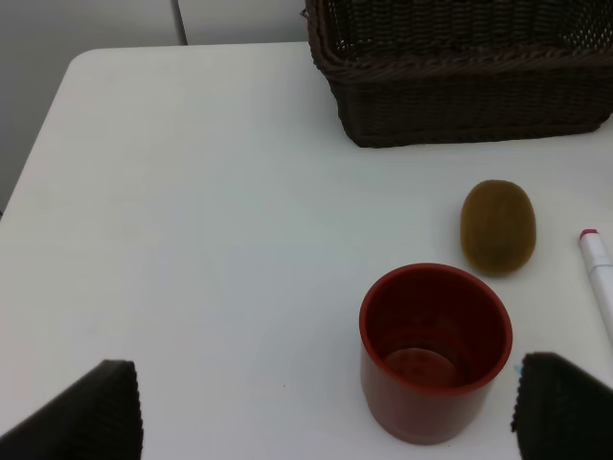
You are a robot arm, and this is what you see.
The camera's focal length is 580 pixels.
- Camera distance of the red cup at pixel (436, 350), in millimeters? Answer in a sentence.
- The camera is separated from the red cup at pixel (436, 350) by 398 mm.
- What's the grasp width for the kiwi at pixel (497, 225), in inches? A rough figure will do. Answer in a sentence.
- The real width of the kiwi at pixel (497, 225) is roughly 2 in.
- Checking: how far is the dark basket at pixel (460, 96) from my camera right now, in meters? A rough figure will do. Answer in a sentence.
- The estimated depth of the dark basket at pixel (460, 96) from the camera is 0.49 m.
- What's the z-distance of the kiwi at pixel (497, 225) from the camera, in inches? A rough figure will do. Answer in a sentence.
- The kiwi at pixel (497, 225) appears at a camera distance of 17 in.
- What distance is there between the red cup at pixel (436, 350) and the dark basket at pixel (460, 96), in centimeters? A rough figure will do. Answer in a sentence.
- The distance separating the red cup at pixel (436, 350) and the dark basket at pixel (460, 96) is roughly 22 cm.
